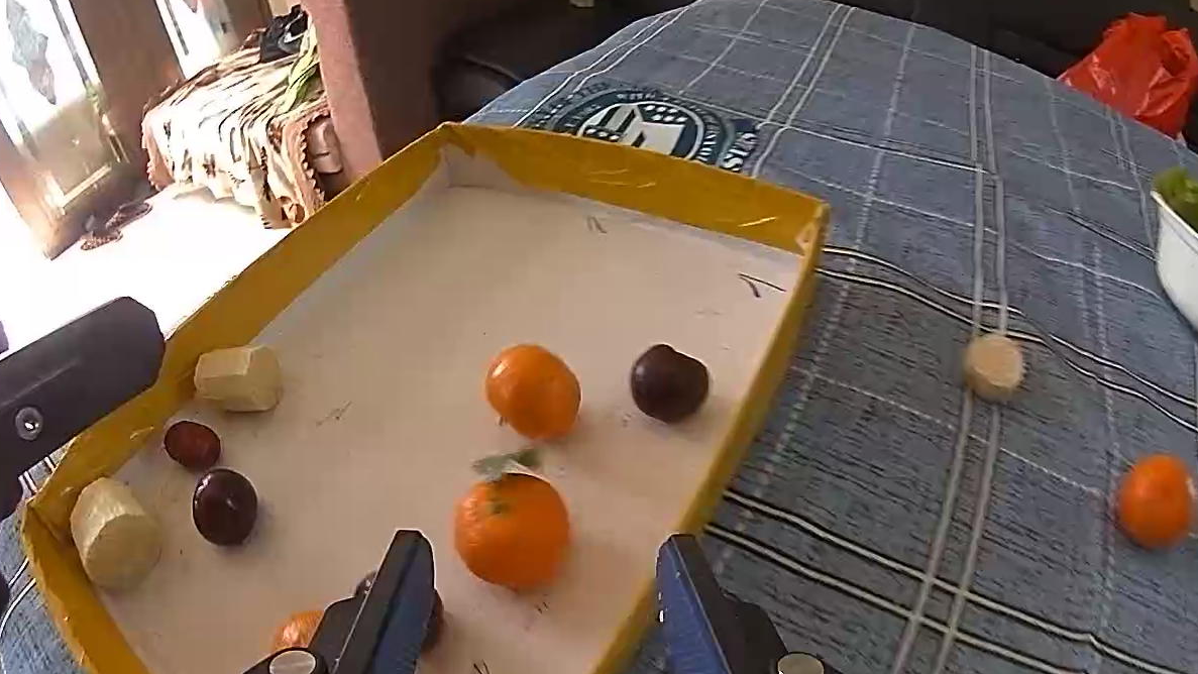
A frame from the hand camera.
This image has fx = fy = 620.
(1) Hey, how wide's the orange at (513, 530)?
Solution: About 0.036 meters across.
(2) Nearer to camera: the orange at (513, 530), or the yellow tray?
Solution: The nearer one is the orange.
